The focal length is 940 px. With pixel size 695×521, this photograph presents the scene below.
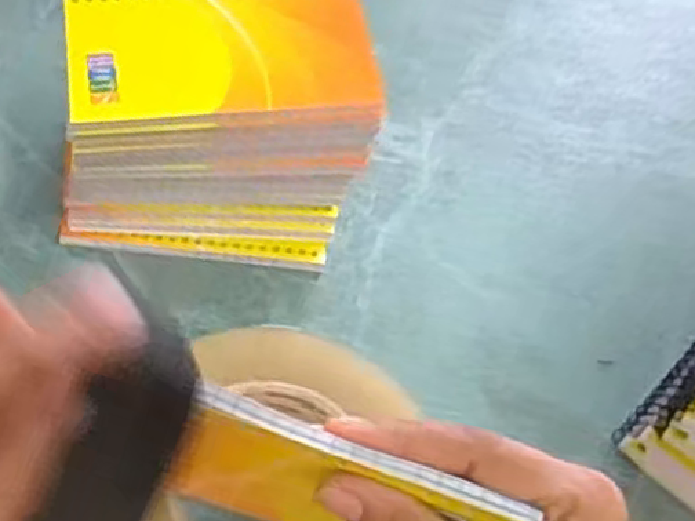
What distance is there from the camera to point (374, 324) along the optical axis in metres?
0.465

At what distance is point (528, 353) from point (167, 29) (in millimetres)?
224

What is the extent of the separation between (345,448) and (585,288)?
0.243 metres

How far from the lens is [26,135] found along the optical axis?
0.488 m

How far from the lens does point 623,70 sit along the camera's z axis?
0.583 metres

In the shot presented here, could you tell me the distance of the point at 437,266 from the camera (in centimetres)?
49.0

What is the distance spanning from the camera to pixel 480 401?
453mm

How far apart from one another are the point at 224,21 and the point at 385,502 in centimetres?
23.5

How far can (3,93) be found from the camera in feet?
1.640

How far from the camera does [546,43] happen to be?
1.936 feet

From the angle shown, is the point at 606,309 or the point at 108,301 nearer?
the point at 108,301

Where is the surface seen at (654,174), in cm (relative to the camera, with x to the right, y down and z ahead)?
(15.1, -4.3, 54.3)

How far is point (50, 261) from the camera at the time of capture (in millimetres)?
449

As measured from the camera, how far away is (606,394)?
46.1cm

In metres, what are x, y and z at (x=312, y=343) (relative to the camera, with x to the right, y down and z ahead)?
(-0.016, 0.036, 0.403)

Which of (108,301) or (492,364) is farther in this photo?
(492,364)

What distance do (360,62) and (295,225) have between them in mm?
88

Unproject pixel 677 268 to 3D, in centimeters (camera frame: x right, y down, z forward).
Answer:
(15.3, 0.5, 51.0)

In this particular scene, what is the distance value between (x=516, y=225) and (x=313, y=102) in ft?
0.498

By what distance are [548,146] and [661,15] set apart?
135 millimetres
